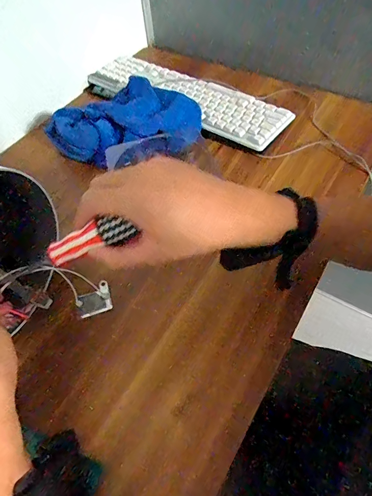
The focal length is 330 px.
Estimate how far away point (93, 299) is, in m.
0.430
